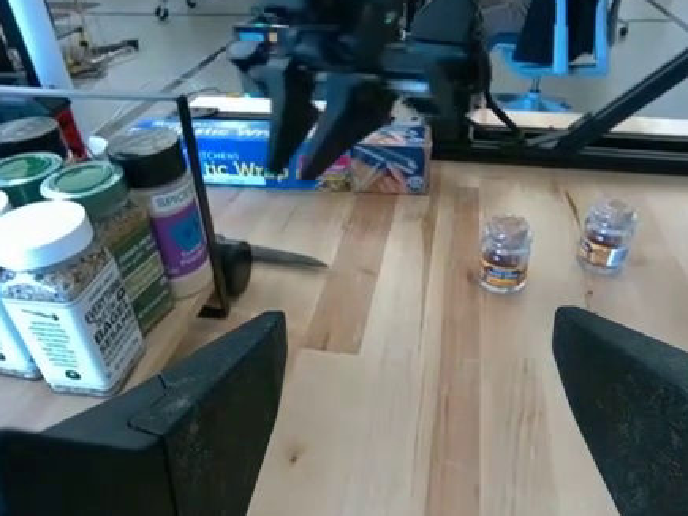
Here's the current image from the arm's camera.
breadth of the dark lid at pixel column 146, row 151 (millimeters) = 35
